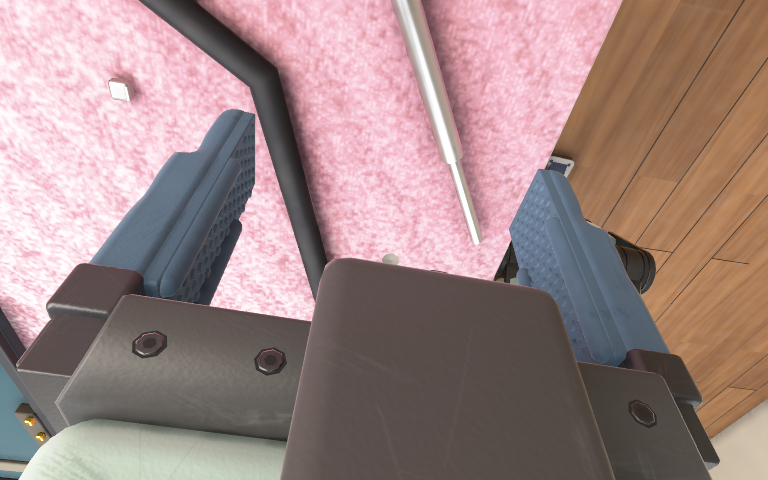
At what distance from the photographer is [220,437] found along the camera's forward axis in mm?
59

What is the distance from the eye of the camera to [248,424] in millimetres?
60

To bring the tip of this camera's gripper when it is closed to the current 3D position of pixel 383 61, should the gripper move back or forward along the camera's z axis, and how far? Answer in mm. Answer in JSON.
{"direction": "forward", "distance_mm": 51}

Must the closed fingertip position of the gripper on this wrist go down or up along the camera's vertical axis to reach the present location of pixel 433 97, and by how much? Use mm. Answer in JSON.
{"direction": "up", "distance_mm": 43}

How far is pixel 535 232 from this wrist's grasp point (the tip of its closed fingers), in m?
0.052

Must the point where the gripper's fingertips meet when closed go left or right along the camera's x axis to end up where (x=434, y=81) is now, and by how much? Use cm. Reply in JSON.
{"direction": "right", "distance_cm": 1.9}

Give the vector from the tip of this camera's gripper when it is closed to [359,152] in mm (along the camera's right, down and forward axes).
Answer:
(-16, -24, 83)

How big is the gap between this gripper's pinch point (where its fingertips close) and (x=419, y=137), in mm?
83

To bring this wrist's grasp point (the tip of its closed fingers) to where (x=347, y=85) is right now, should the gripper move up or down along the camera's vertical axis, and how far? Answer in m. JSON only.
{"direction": "up", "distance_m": 0.052}

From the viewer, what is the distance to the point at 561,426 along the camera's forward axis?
4.4cm

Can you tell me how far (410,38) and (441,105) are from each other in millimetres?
33

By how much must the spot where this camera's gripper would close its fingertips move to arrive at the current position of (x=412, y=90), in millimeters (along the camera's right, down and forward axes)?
(11, -50, 60)

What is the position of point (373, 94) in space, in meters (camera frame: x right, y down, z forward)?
(-0.005, -0.071, 0.218)

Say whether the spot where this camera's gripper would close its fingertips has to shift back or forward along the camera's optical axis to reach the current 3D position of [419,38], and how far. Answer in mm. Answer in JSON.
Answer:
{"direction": "forward", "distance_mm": 31}

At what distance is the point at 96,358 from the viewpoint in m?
0.063

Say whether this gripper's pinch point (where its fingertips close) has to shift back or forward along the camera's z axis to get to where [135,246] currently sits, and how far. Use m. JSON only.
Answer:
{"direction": "back", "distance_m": 0.065}

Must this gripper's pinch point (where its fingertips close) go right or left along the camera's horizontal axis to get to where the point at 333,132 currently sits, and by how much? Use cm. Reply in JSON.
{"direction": "left", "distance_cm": 2.9}

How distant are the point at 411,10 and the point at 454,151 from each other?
68 millimetres

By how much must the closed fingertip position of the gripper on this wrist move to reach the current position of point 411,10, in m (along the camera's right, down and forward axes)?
(0.008, -0.070, 0.024)
